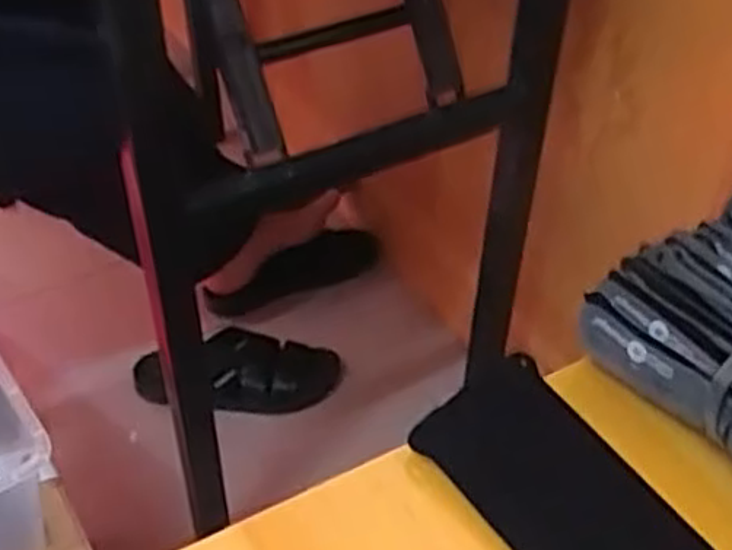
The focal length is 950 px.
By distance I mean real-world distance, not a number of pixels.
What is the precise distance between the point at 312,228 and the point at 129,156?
1.538ft

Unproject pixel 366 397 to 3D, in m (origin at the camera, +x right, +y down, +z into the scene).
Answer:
(0.002, 0.163, 1.259)

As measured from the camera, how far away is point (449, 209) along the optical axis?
4.887 ft

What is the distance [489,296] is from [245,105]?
343 mm

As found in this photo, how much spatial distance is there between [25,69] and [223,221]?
28.4 cm

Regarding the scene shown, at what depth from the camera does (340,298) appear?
1365mm

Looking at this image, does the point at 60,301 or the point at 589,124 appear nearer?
the point at 589,124

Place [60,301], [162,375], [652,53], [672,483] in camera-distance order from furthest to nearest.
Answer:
[60,301]
[162,375]
[652,53]
[672,483]

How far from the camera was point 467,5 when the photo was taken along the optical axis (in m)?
1.39

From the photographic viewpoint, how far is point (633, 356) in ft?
1.75

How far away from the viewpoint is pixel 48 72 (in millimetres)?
817

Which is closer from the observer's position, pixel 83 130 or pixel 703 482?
pixel 703 482

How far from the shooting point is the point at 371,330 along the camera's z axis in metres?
1.31

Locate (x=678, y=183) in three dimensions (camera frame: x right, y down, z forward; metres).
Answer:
(0.297, -0.087, 0.890)

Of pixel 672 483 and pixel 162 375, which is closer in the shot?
pixel 672 483

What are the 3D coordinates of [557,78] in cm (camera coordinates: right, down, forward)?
(17.7, -18.0, 87.3)

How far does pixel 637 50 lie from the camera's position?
0.83 meters

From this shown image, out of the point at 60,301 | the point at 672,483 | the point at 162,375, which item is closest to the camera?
the point at 672,483

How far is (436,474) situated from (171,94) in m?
0.48

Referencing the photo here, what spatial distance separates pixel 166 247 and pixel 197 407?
0.829 feet

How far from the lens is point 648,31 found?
82.5 centimetres

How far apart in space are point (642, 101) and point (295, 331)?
619 mm

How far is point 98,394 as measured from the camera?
4.063 ft
